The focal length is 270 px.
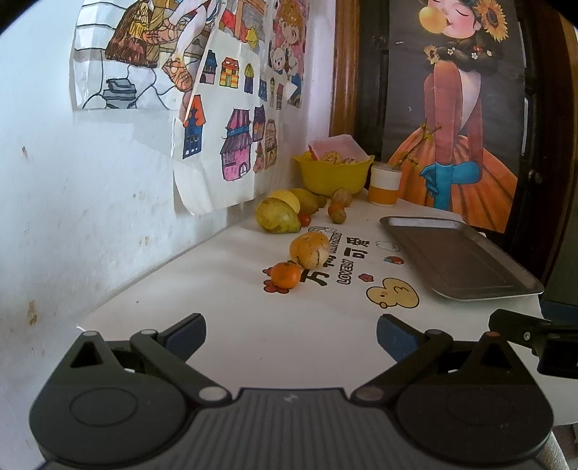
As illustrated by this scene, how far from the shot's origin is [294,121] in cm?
64.6

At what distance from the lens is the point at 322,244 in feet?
0.99

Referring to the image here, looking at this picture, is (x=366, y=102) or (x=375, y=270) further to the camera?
(x=366, y=102)

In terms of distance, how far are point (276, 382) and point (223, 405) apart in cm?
12.0

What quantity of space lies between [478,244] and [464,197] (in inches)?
23.35

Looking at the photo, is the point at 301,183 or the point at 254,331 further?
the point at 301,183

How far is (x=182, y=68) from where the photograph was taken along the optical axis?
0.23 metres

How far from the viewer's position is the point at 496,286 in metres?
0.29

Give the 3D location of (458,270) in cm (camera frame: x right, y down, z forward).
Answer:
(24.3, 2.7, 33.4)

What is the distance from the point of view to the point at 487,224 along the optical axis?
879 millimetres

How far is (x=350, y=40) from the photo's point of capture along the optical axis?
0.61 metres

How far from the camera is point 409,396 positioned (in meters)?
0.06

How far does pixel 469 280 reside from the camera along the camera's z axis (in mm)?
309

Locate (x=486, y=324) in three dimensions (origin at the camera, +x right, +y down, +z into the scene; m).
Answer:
(0.209, 0.077, 0.224)

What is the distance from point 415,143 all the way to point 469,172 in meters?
0.24

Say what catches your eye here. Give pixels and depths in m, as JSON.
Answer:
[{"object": "yellow bowl", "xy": [334, 174], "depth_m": 0.612}, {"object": "tan striped melon", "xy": [309, 249], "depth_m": 0.296}, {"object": "small red tomato", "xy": [304, 219], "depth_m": 0.452}, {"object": "white table", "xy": [224, 289], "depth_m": 0.260}]

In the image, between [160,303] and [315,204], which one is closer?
[160,303]

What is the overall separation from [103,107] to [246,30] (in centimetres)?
29.0
